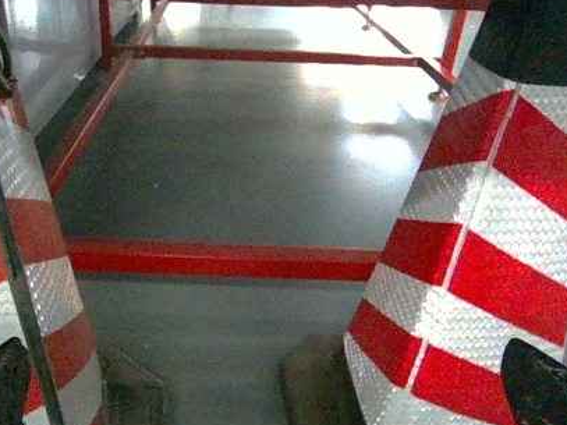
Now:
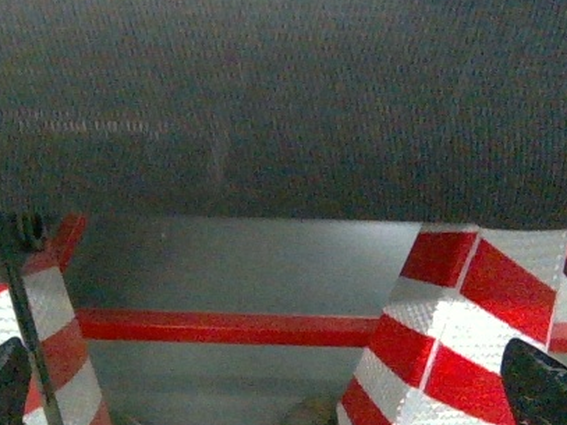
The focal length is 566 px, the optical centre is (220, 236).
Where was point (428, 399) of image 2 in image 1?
[452, 298]
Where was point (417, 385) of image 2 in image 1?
[440, 283]
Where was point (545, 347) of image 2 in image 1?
out of view
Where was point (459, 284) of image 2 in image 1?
[491, 156]
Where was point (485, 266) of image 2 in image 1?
[522, 131]
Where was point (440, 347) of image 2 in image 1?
[468, 234]
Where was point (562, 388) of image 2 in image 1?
on the gripper
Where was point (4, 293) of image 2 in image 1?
out of view
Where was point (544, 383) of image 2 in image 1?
on the gripper
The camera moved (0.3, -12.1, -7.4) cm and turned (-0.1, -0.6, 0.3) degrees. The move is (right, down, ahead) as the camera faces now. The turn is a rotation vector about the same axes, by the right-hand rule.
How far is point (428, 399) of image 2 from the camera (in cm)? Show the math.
In image 1: (452, 298)
Lens distortion: small
Corrected for the turn = (452, 298) rotated by (0.1, 0.6, -0.3) degrees = (459, 296)
Disparity in y = 296 - 399 = -103 px
Pixels from centre = 296 - 236 = 60 px
Depth = (focal length * move down - pixels from centre * move ahead) / disparity = (566 * (-12.1) - 60 * (-7.4)) / (-103) = (-6848.6 - (-444)) / (-103) = -6404.6 / (-103) = 62.2 cm
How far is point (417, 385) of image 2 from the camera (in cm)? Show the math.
In image 1: (440, 283)
Lens distortion: small
Corrected for the turn = (440, 283) rotated by (0.1, 0.6, -0.3) degrees = (447, 281)
Disparity in y = 281 - 385 = -104 px
Pixels from centre = 281 - 236 = 45 px
Depth = (focal length * move down - pixels from centre * move ahead) / disparity = (566 * (-12.1) - 45 * (-7.4)) / (-104) = (-6848.6 - (-333)) / (-104) = -6515.6 / (-104) = 62.7 cm
